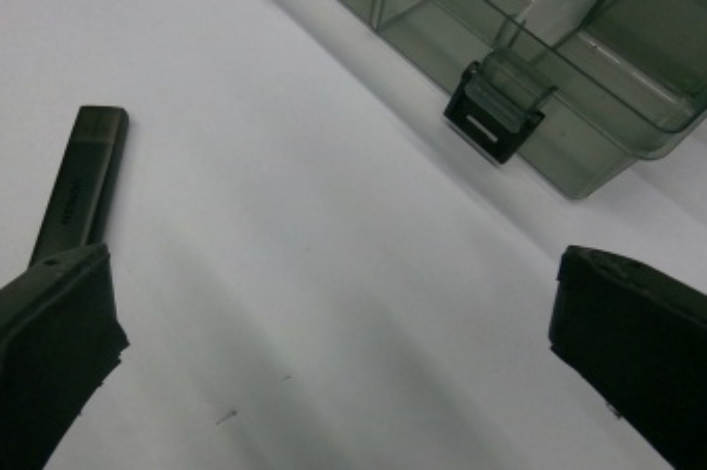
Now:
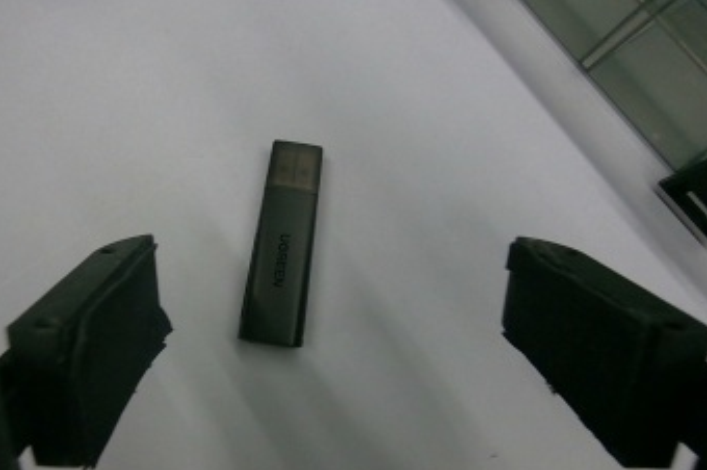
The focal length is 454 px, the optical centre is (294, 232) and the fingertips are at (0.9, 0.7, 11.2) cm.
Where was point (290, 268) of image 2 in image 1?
[82, 208]
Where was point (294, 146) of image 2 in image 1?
[98, 109]
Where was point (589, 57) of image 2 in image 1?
[377, 18]
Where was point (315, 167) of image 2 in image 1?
[116, 125]
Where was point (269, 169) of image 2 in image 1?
[73, 130]
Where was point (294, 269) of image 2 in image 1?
[85, 208]
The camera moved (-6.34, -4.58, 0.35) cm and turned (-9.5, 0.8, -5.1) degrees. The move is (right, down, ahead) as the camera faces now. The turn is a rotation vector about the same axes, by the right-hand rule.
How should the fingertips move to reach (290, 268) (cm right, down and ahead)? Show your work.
In image 1: (82, 208)
Lens distortion: small
Without the rotation = (82, 208) rotated by (9.5, -0.8, 5.1) degrees = (75, 111)
Parallax in x = 75 - 290 = -215 px
Pixels from centre = 75 - 294 = -219 px
Depth = (focal length * move right - pixels from centre * move ahead) / parallax = (454 * (-6.34) - (-219) * 0.35) / (-215) = (-2878.36 - (-76.65)) / (-215) = -2801.71 / (-215) = 13.0 cm
Right of the camera = (x - centre x) * depth / focal length = (290 - 294) * 13.0 / 454 = -0.1 cm
Down from the camera = (y - centre y) * depth / focal length = (268 - 232) * 13.0 / 454 = 1.0 cm
From the fingertips = (right, down, depth) - fingertips = (-0.1, 1.0, 13.0) - (0.9, 0.7, 11.2) = (-1.0, 0.3, 1.8) cm
Is that point where the fingertips would close? no
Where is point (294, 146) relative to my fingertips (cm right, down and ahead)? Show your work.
In image 1: (98, 109)
Lens distortion: small
Without the rotation = (98, 109) rotated by (9.5, -0.8, 5.1) degrees = (93, 4)
Parallax in x = 93 - 294 = -201 px
Pixels from centre = 93 - 294 = -201 px
Depth = (focal length * move right - pixels from centre * move ahead) / parallax = (454 * (-6.34) - (-201) * 0.35) / (-201) = (-2878.36 - (-70.35)) / (-201) = -2808.01 / (-201) = 14.0 cm
Right of the camera = (x - centre x) * depth / focal length = (294 - 294) * 14.0 / 454 = 0.0 cm
Down from the camera = (y - centre y) * depth / focal length = (146 - 232) * 14.0 / 454 = -2.7 cm
From the fingertips = (right, down, depth) - fingertips = (0.0, -2.7, 14.0) - (0.9, 0.7, 11.2) = (-0.9, -3.4, 2.8) cm
Is that point where the fingertips would close? no
